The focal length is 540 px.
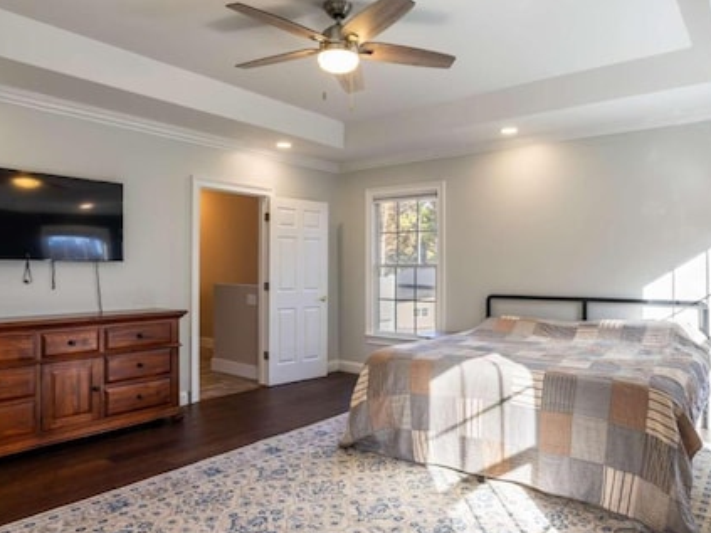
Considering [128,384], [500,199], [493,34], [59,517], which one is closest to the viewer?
[59,517]

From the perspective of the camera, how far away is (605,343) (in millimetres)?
3872

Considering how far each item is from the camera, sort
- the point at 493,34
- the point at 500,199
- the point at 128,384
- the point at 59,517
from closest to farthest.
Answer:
1. the point at 59,517
2. the point at 493,34
3. the point at 128,384
4. the point at 500,199

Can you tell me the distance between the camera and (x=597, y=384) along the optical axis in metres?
2.72

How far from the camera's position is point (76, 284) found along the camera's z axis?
4.22 meters

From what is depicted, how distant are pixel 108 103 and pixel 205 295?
4058 millimetres

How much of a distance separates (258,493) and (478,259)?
3.21 meters

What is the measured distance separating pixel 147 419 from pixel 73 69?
8.20 feet

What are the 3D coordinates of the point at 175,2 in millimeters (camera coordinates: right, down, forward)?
(-991, -1465, 3032)

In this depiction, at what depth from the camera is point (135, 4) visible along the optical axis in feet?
10.1

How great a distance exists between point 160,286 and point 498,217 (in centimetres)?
317

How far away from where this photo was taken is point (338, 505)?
2.75 metres

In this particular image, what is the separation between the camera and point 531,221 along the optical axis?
16.2ft

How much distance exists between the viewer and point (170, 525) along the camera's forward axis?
2579 mm

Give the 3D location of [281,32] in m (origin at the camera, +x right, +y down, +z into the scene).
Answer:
(-0.45, -1.46, 3.37)

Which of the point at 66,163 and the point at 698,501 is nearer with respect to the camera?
the point at 698,501

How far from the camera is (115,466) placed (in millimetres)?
3395

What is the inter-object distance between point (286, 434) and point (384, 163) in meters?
3.24

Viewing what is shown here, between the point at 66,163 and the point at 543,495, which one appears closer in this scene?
the point at 543,495

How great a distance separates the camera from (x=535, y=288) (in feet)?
16.0

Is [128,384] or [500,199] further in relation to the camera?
[500,199]

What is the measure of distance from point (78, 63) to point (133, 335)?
1907 mm

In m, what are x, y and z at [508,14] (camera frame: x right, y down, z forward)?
(0.89, -1.46, 3.05)
